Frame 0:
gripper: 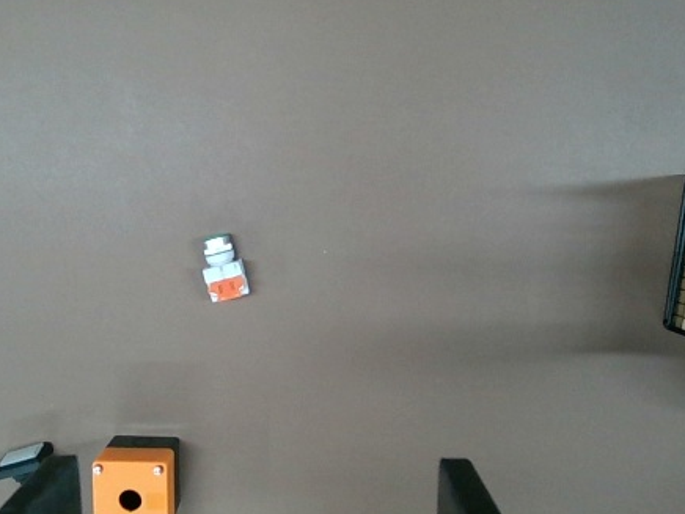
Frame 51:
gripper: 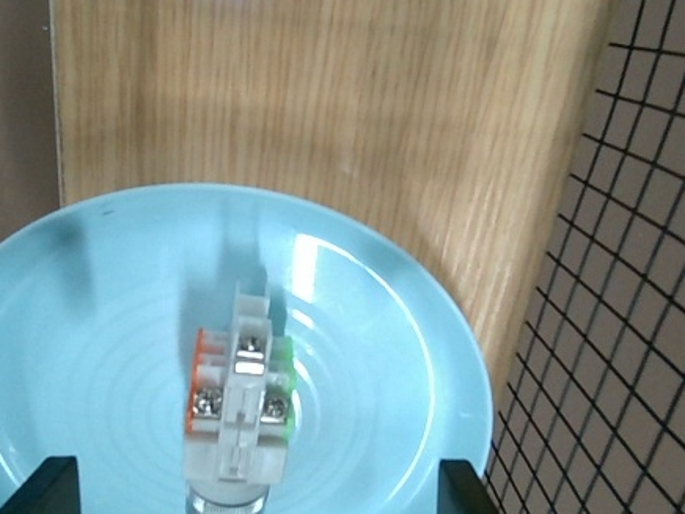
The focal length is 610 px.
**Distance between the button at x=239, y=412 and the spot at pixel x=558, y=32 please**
The actual distance between the button at x=239, y=412 and the spot at pixel x=558, y=32 is close to 13.9 cm.

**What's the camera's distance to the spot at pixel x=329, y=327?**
The distance from the camera to the spot at pixel x=329, y=327 is 20.1 cm.

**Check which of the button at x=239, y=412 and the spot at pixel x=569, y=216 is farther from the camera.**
Out of the button at x=239, y=412 and the spot at pixel x=569, y=216, the one further from the camera is the spot at pixel x=569, y=216.

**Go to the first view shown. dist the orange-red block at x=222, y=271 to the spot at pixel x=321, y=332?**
Measured in 3D, the distance from the orange-red block at x=222, y=271 to the spot at pixel x=321, y=332 is 12.0 cm.

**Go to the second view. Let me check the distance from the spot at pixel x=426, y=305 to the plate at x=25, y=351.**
Between the spot at pixel x=426, y=305 and the plate at x=25, y=351, the distance is 12.9 cm.

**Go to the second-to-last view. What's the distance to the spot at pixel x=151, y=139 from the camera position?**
The spot at pixel x=151, y=139 is at a depth of 58.9 cm.

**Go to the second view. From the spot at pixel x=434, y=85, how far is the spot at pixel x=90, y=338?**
Taking depth into account, the spot at pixel x=434, y=85 and the spot at pixel x=90, y=338 are 13.3 cm apart.

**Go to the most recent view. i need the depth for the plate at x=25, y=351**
The plate at x=25, y=351 appears at a camera distance of 18.9 cm.

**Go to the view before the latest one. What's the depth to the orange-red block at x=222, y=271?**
The picture puts the orange-red block at x=222, y=271 at a depth of 58.2 cm.

